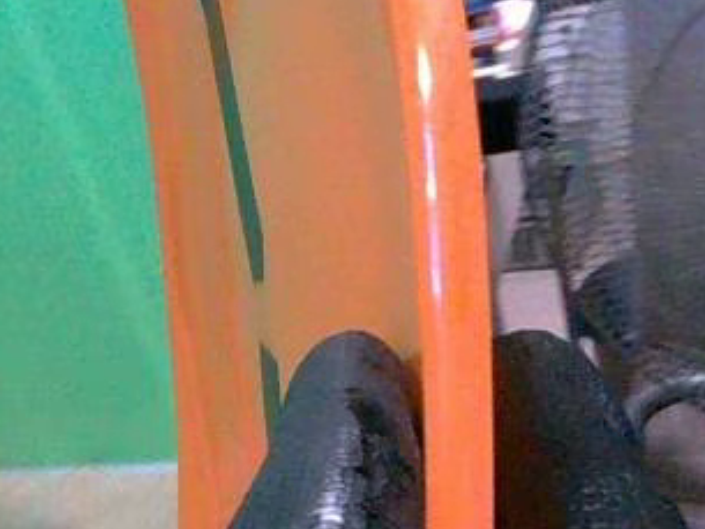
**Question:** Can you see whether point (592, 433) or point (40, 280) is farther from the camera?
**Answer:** point (40, 280)

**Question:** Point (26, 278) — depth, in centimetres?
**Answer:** 43 centimeters

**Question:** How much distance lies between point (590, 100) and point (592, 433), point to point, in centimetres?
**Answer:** 56 centimeters

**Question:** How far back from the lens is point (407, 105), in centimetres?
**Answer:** 7 centimeters

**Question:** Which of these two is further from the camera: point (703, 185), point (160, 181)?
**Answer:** point (703, 185)

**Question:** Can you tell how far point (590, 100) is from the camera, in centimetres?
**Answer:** 60 centimeters

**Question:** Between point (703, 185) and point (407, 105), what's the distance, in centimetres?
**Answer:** 55 centimeters

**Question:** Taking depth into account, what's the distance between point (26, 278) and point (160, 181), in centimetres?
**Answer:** 21 centimeters

